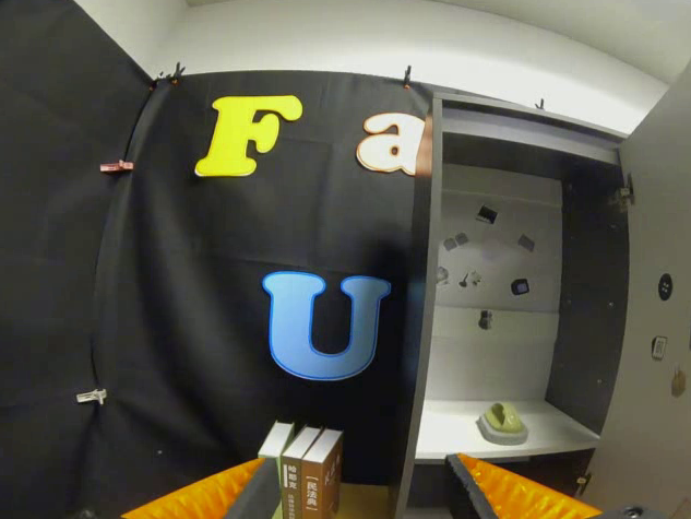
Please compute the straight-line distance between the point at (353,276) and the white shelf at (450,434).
51.6 centimeters.

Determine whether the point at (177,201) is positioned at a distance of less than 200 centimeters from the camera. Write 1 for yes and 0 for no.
1

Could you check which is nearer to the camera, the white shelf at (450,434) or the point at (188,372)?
The white shelf at (450,434).

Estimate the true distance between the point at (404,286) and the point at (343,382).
33.4 centimeters.

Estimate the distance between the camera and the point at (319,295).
90.8 centimeters.

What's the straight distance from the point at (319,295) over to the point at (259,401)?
37.0 centimeters.

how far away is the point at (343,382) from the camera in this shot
87.1 centimeters.

